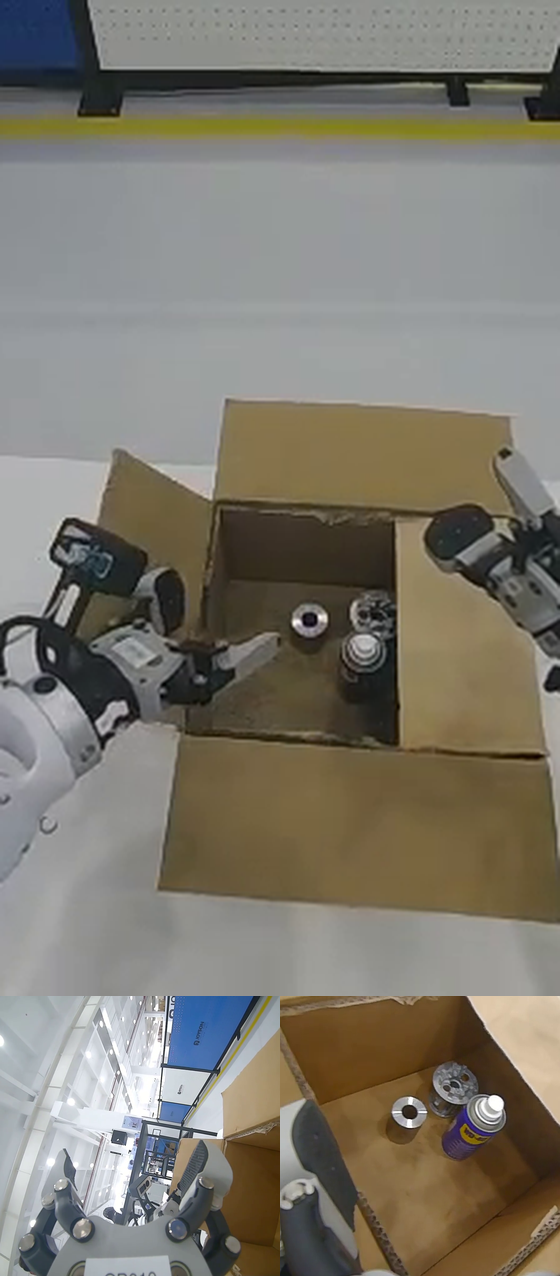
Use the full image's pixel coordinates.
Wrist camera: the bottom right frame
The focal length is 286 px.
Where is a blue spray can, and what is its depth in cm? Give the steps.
Pixel: (470, 1130)
Endpoints: (459, 1113), (489, 1139)
Apparent size = √((489 - 459)² + (1139 - 1113)²) = 40 px
Real size ≈ 4.2 cm
Distance from the camera = focal length × real size / apparent size = 286 × 4.2 / 40 = 30.0 cm
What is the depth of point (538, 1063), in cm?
28.5
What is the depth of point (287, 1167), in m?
0.08
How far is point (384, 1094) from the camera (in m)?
0.37
